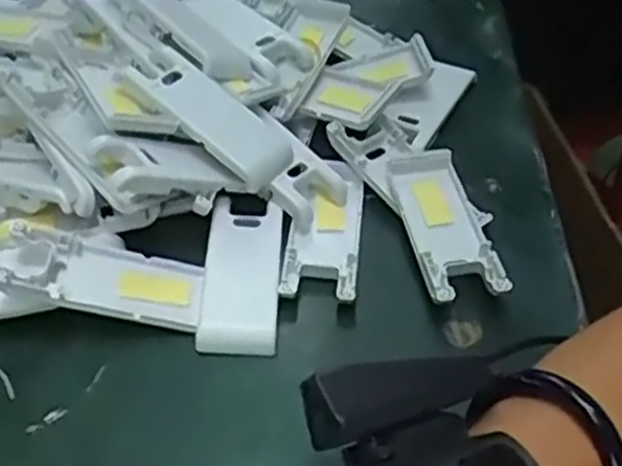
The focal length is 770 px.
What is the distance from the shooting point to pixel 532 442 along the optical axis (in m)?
0.284

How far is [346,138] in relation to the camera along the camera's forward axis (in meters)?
0.450

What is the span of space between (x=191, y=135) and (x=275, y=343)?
0.125 m

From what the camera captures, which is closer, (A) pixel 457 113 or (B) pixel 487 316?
(B) pixel 487 316

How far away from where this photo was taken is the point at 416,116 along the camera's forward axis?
48.3 cm

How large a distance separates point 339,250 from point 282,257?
0.033m

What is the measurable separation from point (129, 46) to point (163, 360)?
0.200m

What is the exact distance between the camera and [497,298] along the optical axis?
385mm

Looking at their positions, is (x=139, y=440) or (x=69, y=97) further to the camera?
(x=69, y=97)

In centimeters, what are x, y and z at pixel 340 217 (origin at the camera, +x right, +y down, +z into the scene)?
(1.7, -0.9, 43.7)

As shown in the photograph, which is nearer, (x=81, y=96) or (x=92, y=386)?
(x=92, y=386)

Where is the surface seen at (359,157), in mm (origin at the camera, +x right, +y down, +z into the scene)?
(28, -45, 449)

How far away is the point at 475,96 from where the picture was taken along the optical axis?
519 millimetres

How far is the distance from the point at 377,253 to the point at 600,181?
1.059 m

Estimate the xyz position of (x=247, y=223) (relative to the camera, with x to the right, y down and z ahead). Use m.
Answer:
(-0.035, -0.005, 0.420)

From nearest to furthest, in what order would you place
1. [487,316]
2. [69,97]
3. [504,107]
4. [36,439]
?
[36,439], [487,316], [69,97], [504,107]

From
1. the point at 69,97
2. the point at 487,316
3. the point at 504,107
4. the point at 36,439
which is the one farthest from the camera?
the point at 504,107

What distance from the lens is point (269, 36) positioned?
489 millimetres

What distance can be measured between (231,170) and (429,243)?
113mm

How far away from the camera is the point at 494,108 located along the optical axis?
50.4 centimetres

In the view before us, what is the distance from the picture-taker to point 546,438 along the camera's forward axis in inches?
11.15

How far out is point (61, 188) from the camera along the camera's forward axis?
0.399 metres
